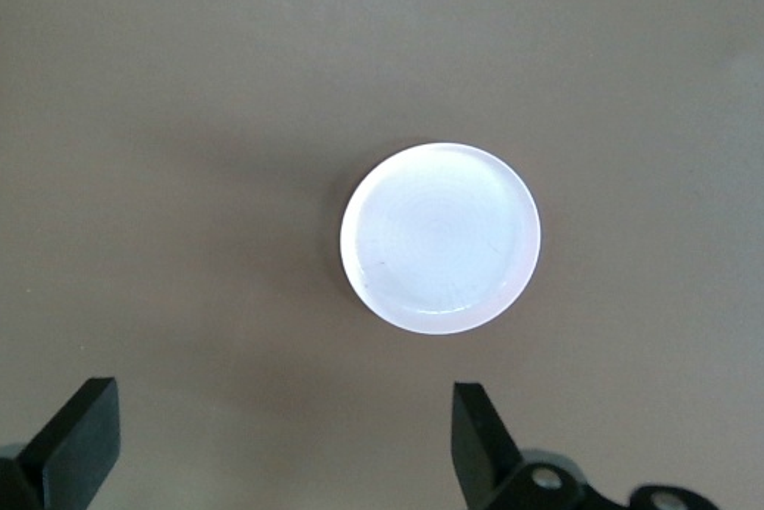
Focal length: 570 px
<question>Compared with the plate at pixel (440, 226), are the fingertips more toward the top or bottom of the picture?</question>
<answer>bottom</answer>
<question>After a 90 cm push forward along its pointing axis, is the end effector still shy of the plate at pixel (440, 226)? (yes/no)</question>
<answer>no</answer>
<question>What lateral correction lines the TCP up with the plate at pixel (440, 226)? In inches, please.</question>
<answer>right 4.7</answer>
